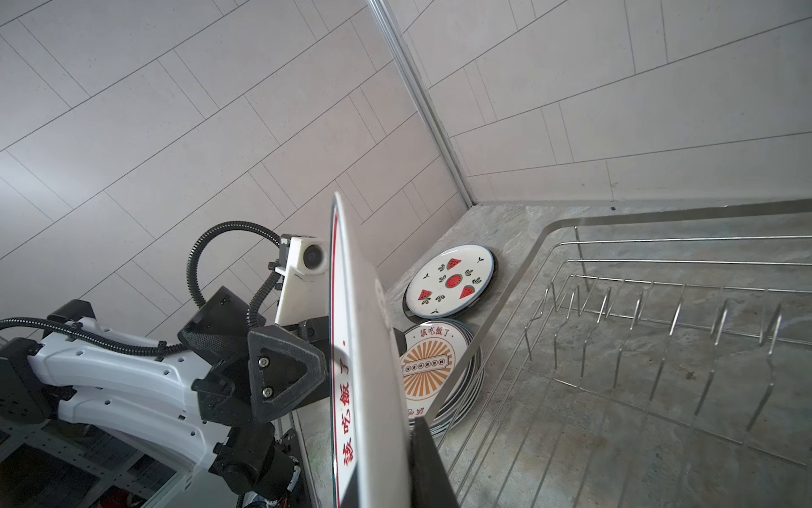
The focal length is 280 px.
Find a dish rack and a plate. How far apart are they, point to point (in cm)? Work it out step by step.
Dish rack: pixel (644, 401), depth ~ 30.4 cm
Plate: pixel (449, 282), depth ~ 62.3 cm
Difference in the image plane ~ 17.9 cm
Depth difference = 62.3 - 30.4 = 31.9 cm
Distance = sqrt(difference in the image plane**2 + depth difference**2) = sqrt(17.9**2 + 31.9**2) = 36.6 cm
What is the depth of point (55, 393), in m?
0.335
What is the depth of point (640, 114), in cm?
45.6
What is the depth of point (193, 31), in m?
0.585
